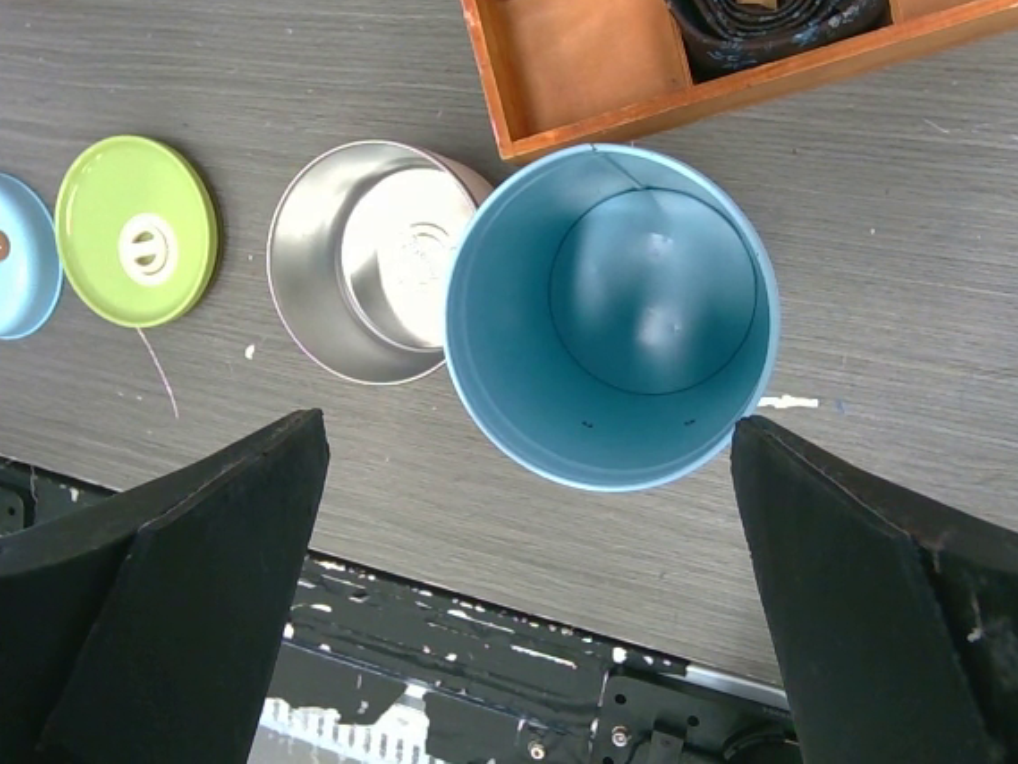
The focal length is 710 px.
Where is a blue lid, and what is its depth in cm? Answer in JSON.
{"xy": [18, 288], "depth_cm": 44.0}
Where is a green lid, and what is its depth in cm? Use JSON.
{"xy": [138, 231], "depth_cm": 42.3}
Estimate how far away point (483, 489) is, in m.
0.40
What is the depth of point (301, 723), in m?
0.45
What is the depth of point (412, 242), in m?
0.39
